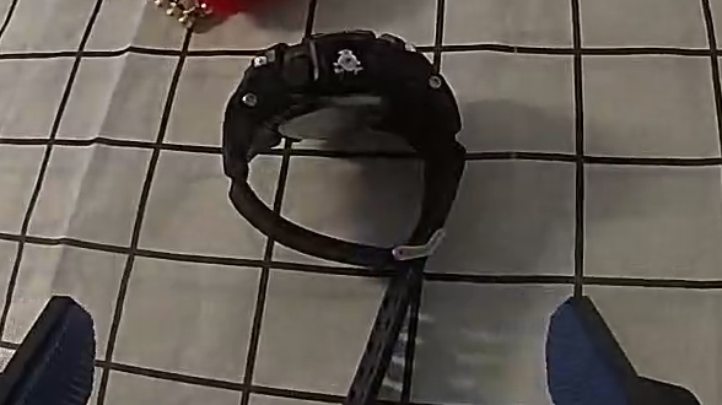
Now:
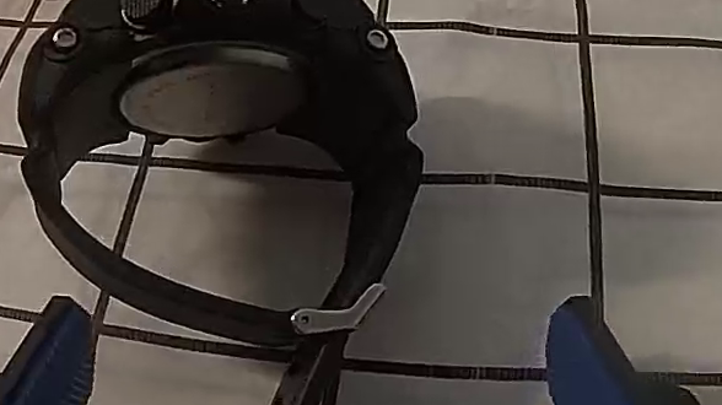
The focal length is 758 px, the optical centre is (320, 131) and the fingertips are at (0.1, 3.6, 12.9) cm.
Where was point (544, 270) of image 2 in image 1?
[549, 214]
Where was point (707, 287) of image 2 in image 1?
[655, 223]
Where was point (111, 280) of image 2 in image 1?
[277, 231]
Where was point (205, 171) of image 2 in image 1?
[326, 156]
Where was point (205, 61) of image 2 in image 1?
[332, 105]
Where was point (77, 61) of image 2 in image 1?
[259, 113]
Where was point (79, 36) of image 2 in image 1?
[258, 97]
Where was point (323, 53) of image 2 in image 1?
[402, 93]
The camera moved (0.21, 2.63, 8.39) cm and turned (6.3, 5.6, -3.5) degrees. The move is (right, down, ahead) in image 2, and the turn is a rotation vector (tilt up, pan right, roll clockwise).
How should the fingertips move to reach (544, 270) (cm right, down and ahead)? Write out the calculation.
Match in image 1: (549, 214)
Lens distortion: small
With the camera's turn undone = (549, 214) rotated by (-6.3, -5.6, 3.5) degrees = (466, 308)
Shift in x = 466 − 544 = -78 px
Pixels from centre = 466 − 320 = 146 px
Depth = (focal length × move right − pixels from centre × move ahead) / shift = (758 × 0.21 − 146 × 8.39) / (-78) = (159.18 − 1224.94) / (-78) = -1065.76 / (-78) = 13.7 cm
Right of the camera ≈ 4.2 cm
Down from the camera ≈ 2.6 cm
From the fingertips = (right, down, depth) − fingertips = (4.2, 2.6, 13.7) − (0.1, 3.6, 12.9) = (4.1, -1.0, 0.8) cm
If I closed now, would that point be between the fingertips? maybe
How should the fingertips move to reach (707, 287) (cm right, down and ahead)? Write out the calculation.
Match in image 1: (655, 223)
Lens distortion: significant, but it mostly cancels in the depth
With the camera's turn undone = (655, 223) rotated by (-6.3, -5.6, 3.5) degrees = (567, 322)
Shift in x = 567 − 707 = -140 px
Pixels from centre = 567 − 320 = 247 px
Depth = (focal length × move right − pixels from centre × move ahead) / shift = (758 × 0.21 − 247 × 8.39) / (-140) = (159.18 − 2072.33) / (-140) = -1913.15 / (-140) = 13.7 cm
Right of the camera ≈ 7.9 cm
Down from the camera ≈ 3.1 cm
From the fingertips = (right, down, depth) − fingertips = (7.9, 3.1, 13.7) − (0.1, 3.6, 12.9) = (7.8, -0.5, 0.8) cm
If I closed now, would that point be between the fingertips? no
